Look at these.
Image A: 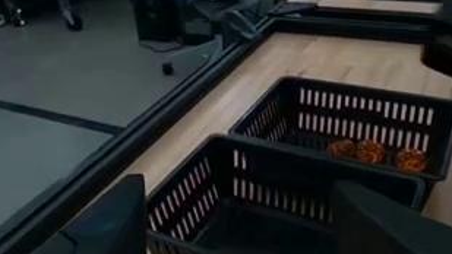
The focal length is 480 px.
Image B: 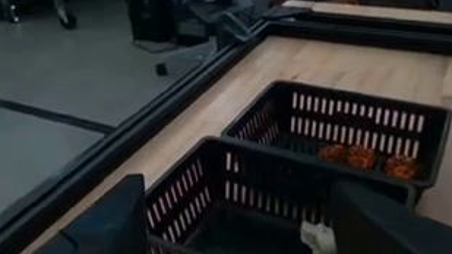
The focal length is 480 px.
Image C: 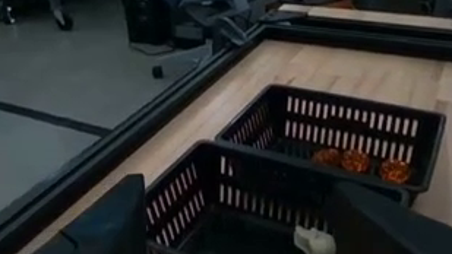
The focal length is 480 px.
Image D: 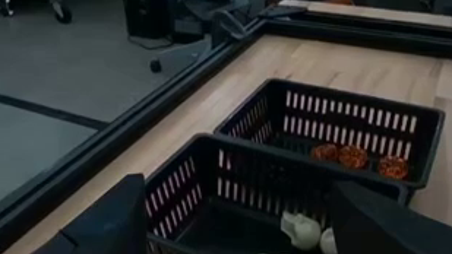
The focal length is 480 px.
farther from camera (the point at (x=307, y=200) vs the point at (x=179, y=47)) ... The point at (x=179, y=47)
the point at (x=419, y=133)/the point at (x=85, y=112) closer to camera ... The point at (x=419, y=133)
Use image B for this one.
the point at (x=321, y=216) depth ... 0.336 m
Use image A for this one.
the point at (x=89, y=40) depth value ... 3.188 m
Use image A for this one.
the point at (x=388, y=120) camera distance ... 0.395 m
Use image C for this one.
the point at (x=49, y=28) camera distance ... 3.439 m
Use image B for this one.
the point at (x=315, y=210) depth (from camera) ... 0.337 m
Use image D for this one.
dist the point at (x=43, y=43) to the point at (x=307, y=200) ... 3.004 m
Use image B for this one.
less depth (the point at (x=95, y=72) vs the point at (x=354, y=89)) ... The point at (x=354, y=89)
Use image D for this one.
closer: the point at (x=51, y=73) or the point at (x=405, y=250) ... The point at (x=405, y=250)
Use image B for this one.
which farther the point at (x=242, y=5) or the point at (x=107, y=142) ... The point at (x=242, y=5)
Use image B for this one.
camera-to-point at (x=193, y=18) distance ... 2.578 m
